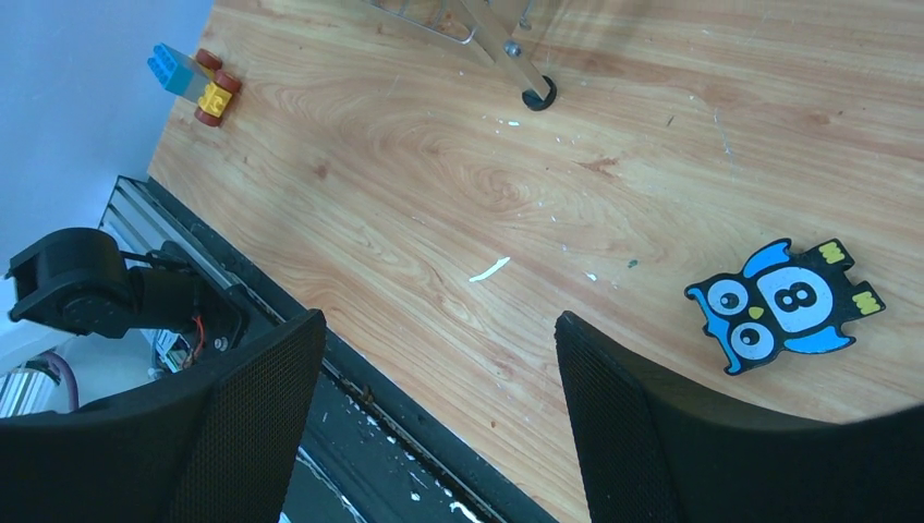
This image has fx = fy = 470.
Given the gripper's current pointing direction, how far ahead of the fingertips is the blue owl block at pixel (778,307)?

0.043 metres along the approach axis.

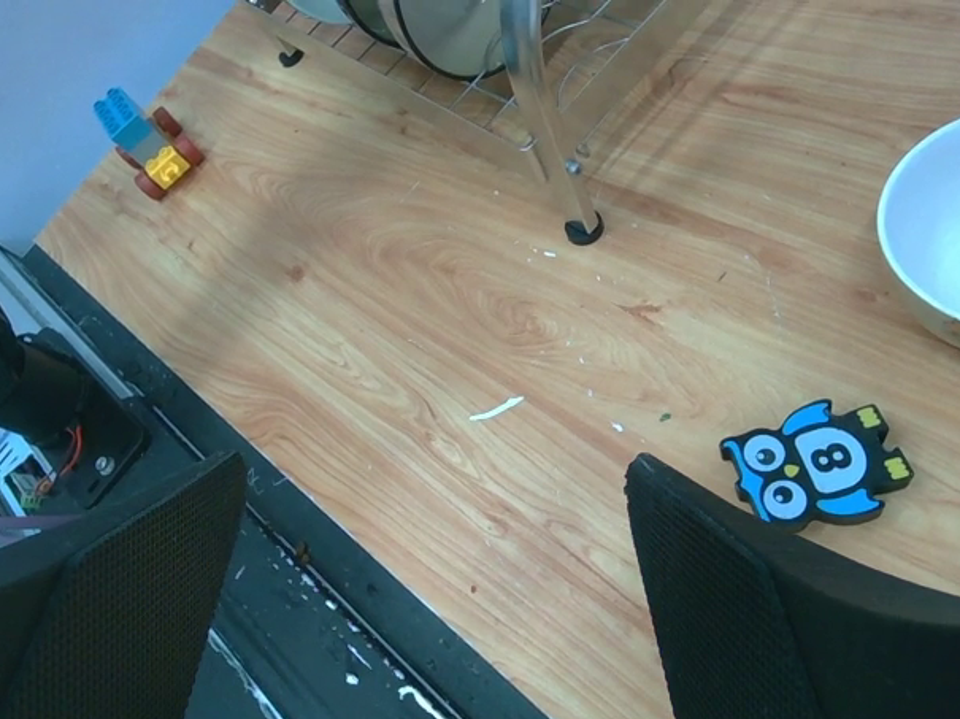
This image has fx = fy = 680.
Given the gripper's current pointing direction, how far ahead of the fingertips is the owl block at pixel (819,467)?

0.083 metres along the approach axis.

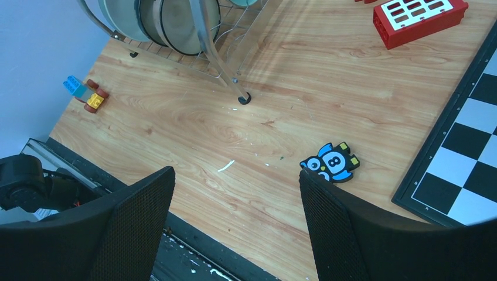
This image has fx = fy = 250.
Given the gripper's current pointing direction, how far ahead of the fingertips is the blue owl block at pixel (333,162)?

0.114 metres along the approach axis.

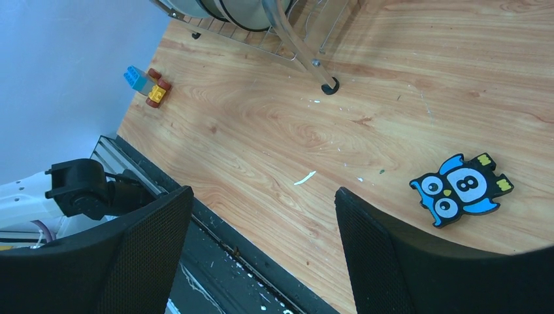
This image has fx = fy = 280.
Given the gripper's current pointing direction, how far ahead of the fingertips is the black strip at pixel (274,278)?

0.028 metres along the approach axis.

